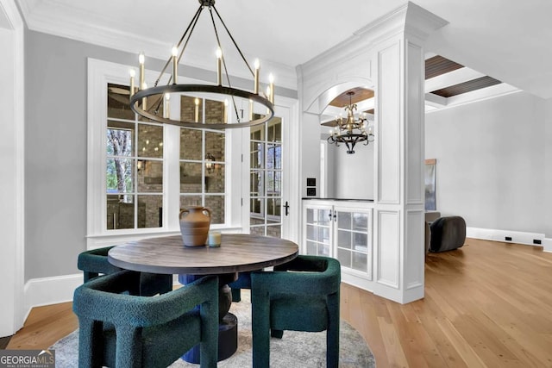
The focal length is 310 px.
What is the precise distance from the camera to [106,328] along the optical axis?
147 centimetres

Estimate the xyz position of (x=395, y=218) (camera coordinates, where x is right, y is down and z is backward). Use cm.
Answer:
(122, 35, -318)

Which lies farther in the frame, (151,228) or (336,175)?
(336,175)

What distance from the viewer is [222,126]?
2496 millimetres

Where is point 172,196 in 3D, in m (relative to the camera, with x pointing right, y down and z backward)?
(-1.24, 0.15, -3.71)

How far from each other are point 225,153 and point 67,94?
1811mm

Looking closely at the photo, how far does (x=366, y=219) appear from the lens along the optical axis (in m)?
3.55

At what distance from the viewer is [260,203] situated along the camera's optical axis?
14.5 ft

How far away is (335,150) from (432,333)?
7863mm

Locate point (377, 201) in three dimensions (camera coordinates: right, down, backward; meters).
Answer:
(1.10, 0.19, -3.37)

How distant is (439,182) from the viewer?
24.7 feet

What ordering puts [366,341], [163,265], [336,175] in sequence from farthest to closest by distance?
1. [336,175]
2. [366,341]
3. [163,265]

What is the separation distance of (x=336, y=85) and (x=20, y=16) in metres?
3.27

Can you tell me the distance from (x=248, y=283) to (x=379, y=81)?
251cm

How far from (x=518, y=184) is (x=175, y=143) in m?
6.66

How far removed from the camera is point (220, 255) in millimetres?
1839

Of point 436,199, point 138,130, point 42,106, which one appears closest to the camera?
point 42,106

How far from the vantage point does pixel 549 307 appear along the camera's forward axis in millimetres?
3016

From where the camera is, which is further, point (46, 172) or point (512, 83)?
point (512, 83)

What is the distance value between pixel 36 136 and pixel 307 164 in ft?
10.6

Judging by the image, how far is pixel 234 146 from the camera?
13.5ft

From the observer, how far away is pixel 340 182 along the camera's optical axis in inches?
388
